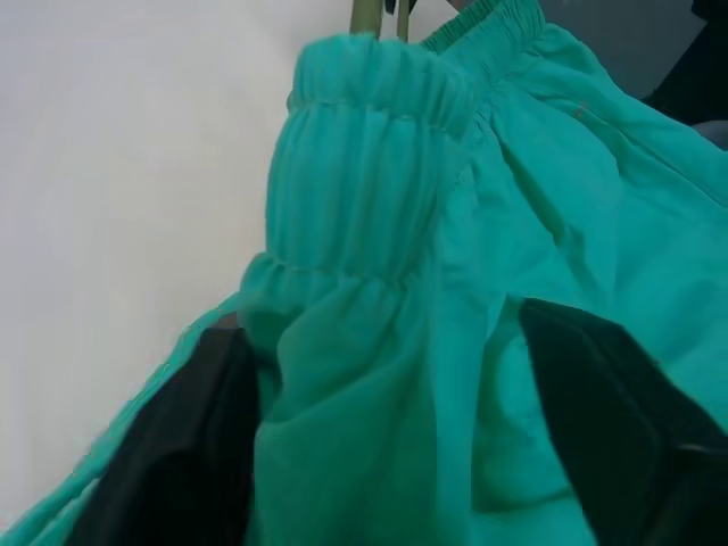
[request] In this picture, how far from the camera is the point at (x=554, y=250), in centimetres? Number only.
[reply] 14.5
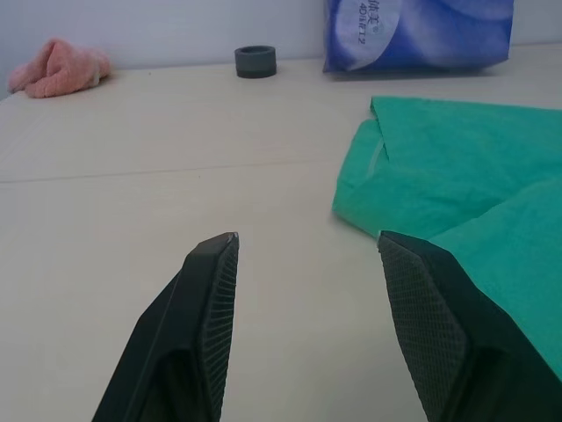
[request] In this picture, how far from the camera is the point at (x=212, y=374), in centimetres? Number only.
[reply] 6.7
